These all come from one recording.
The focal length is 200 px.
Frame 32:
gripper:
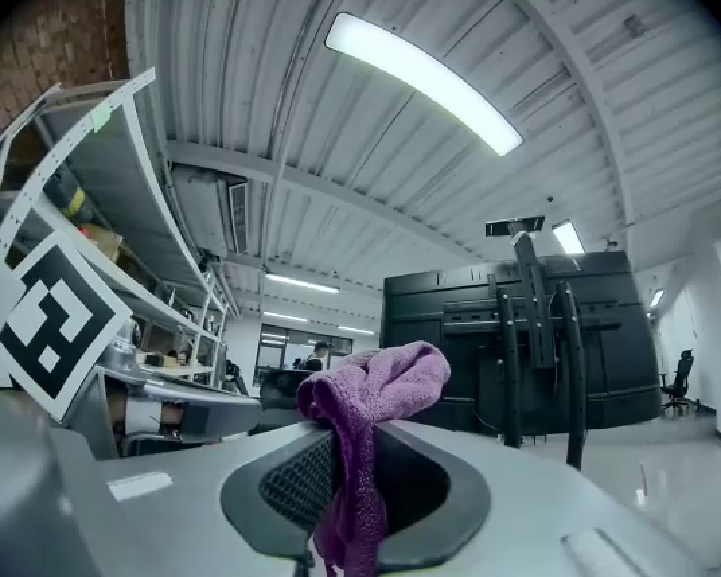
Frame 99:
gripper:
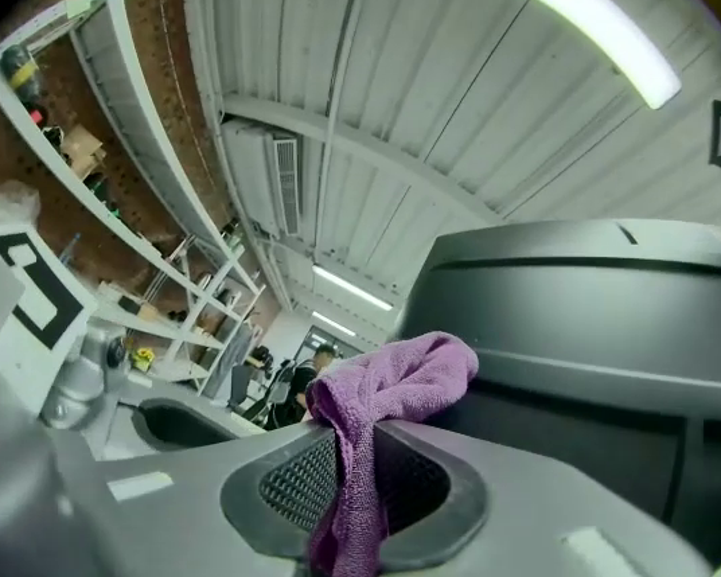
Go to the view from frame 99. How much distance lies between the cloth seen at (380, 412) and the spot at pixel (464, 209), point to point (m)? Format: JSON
{"result_m": 1.50}
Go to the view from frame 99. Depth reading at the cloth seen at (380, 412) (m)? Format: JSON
{"result_m": 0.09}
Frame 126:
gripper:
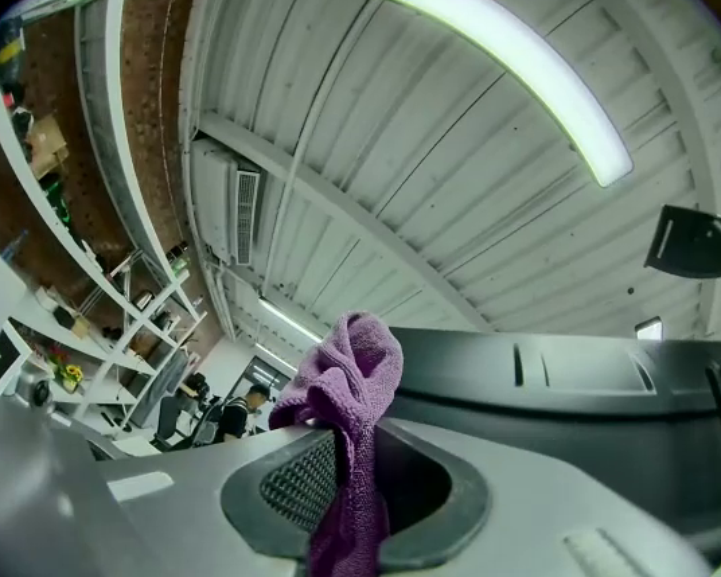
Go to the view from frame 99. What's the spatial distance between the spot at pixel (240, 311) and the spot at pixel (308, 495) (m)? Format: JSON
{"result_m": 2.90}
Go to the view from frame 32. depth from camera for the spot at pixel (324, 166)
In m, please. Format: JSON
{"result_m": 1.73}
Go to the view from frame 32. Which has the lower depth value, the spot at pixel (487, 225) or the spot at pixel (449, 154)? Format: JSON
{"result": "spot at pixel (487, 225)"}
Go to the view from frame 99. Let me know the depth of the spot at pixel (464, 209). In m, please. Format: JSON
{"result_m": 1.27}
